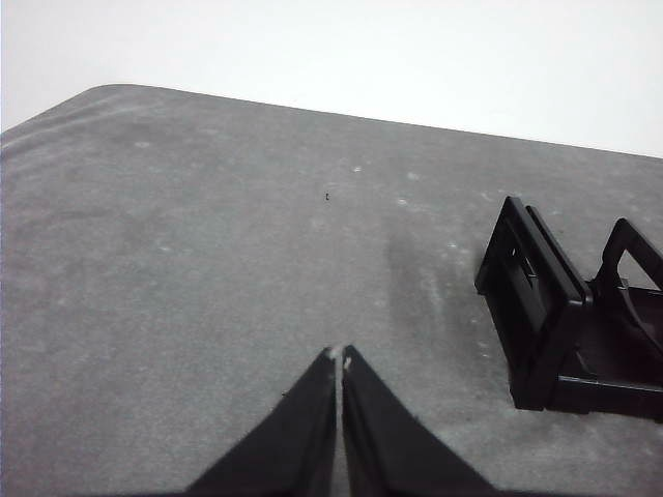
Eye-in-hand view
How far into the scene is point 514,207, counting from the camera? 12.4 inches.
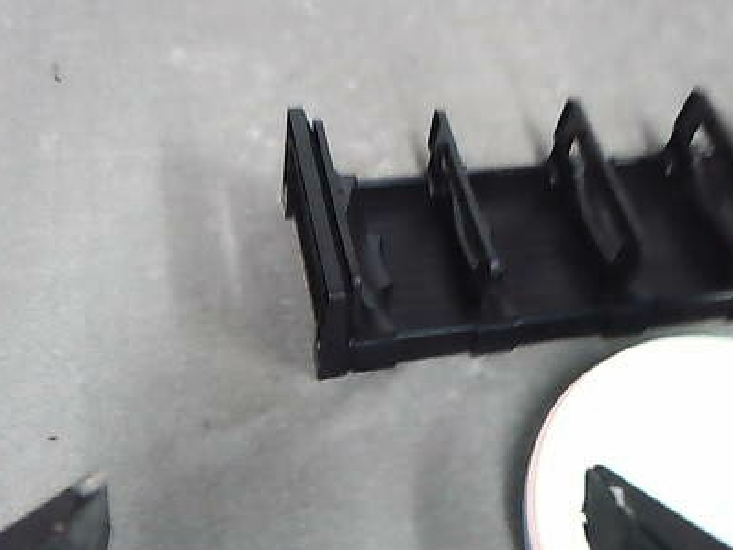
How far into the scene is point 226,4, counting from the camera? 22.7 inches.
